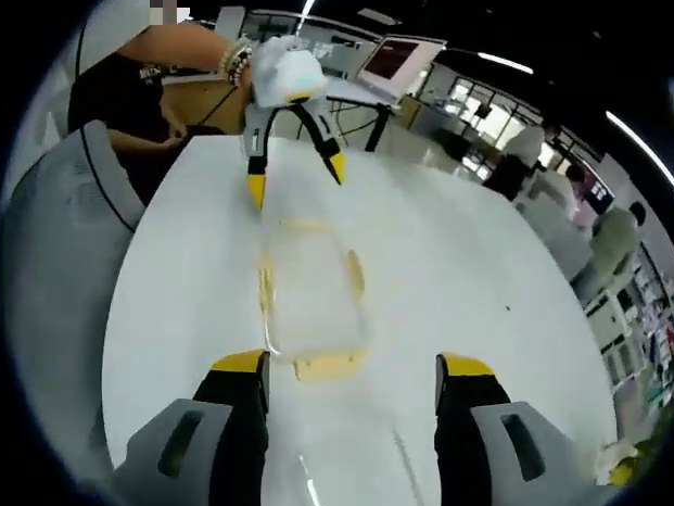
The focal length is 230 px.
Tell me how far into the scene the spot at pixel 382,85 sits, measured from the camera. Reply in plain English.
I'd estimate 0.53m.

Tell me how far into the scene the spot at pixel 437,229 sits, measured from the camera. Reply in plain English.
I'd estimate 0.42m.

Tell me how far into the scene the spot at pixel 420,155 sits, measured from the camera. Reply in plain English.
I'd estimate 3.09m.

Tell me how far into the scene the spot at pixel 529,245 sits, measured from the camera. Reply in plain English.
I'd estimate 0.57m.

Tell me how far into the scene the spot at pixel 488,89 sits, measured from the camera. Reply in plain English.
I'd estimate 3.48m.

Tell me how far into the scene the spot at pixel 523,184 sits, measured from the camera. Reply in plain English.
I'd estimate 1.67m.

